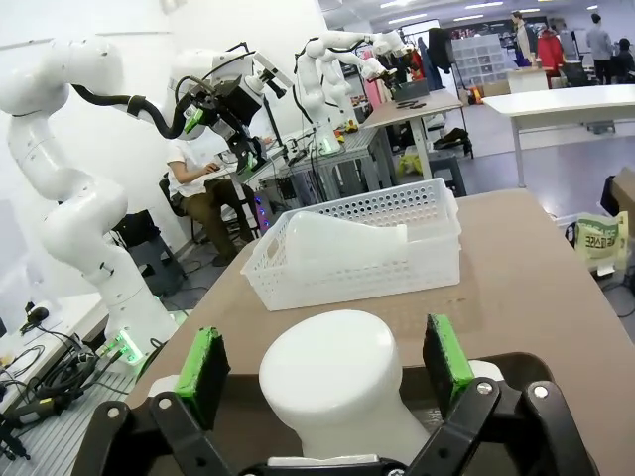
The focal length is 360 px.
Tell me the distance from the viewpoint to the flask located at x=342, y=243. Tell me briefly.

Approximately 0.5 m.

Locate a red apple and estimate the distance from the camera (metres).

I can't spot any red apple.

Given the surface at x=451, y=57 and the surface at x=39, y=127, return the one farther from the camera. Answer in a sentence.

The surface at x=451, y=57 lies farther out.

